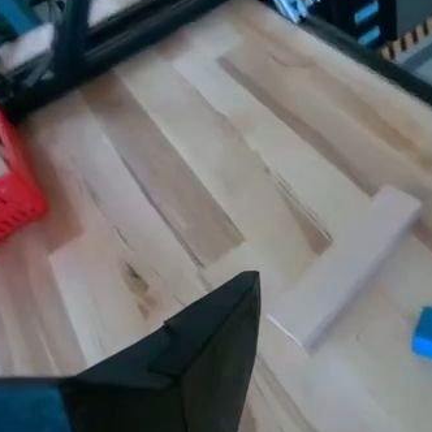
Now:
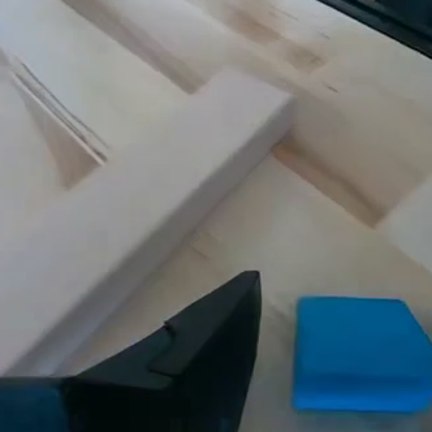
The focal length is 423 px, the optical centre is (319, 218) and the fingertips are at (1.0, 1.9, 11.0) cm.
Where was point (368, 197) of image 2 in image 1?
out of view
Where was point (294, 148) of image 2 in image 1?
[422, 228]
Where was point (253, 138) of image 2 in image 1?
[402, 228]
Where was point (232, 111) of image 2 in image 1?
[391, 213]
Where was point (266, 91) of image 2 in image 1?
[408, 201]
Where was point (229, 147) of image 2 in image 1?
[390, 235]
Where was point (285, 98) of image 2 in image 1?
[418, 205]
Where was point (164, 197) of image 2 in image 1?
[363, 263]
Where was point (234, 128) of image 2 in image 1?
[393, 224]
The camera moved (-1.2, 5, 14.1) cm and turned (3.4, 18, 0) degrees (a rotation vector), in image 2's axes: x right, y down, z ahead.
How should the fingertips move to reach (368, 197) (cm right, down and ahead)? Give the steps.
Same point in image 1: out of view, so can't triangulate
Depth by eye: about 14.3 cm
Right of the camera = (x - centre x) * depth / focal length = (368 - 319) * 14.3 / 423 = 1.7 cm
Down from the camera = (y - centre y) * depth / focal length = (197 - 218) * 14.3 / 423 = -0.7 cm
From the fingertips = (right, down, depth) - fingertips = (1.7, -0.7, 14.3) - (1.0, 1.9, 11.0) = (0.7, -2.6, 3.3) cm
Is that point where the fingertips would close? no
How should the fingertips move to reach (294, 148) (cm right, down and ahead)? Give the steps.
Same point in image 1: (422, 228)
Lens distortion: small
Corrected for the turn = (422, 228) rotated by (-3.4, -18, 0) degrees = (287, 253)
Disparity in y = 253 - 148 = 105 px
Pixels from centre = 253 - 218 = 35 px
Depth = (focal length * move down - pixels from centre * move ahead) / disparity = (423 * 5 - 35 * 14.1) / 105 = (2115 - 493.5) / 105 = 1621.5 / 105 = 15.4 cm
Right of the camera = (x - centre x) * depth / focal length = (294 - 319) * 15.4 / 423 = -0.9 cm
Down from the camera = (y - centre y) * depth / focal length = (148 - 218) * 15.4 / 423 = -2.5 cm
From the fingertips = (right, down, depth) - fingertips = (-0.9, -2.5, 15.4) - (1.0, 1.9, 11.0) = (-1.9, -4.4, 4.4) cm
Is that point where the fingertips would close? no
